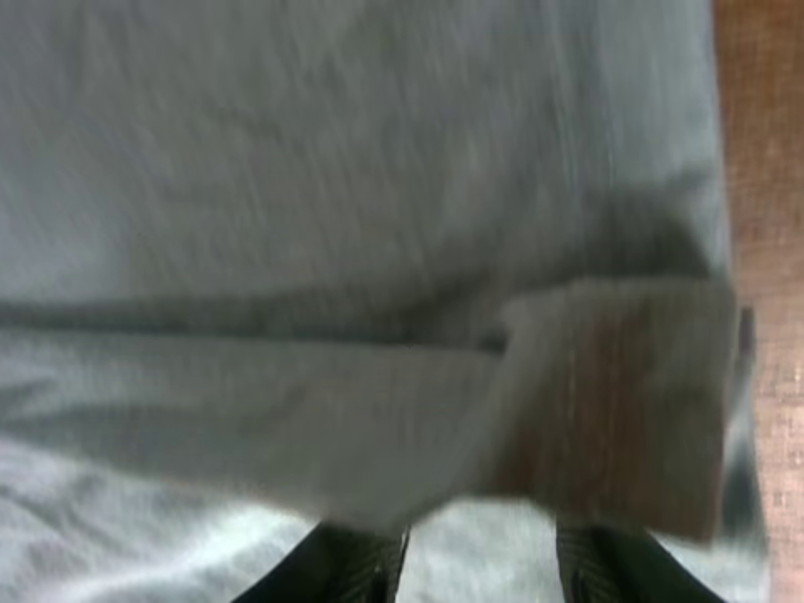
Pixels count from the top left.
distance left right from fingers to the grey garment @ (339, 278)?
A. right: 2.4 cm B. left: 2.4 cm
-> B
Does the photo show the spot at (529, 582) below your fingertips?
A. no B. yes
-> B
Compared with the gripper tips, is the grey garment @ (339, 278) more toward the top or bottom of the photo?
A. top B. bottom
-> A
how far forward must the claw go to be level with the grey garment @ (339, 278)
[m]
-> 0.016 m
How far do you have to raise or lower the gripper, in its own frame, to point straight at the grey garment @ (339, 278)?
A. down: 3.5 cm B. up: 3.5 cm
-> B
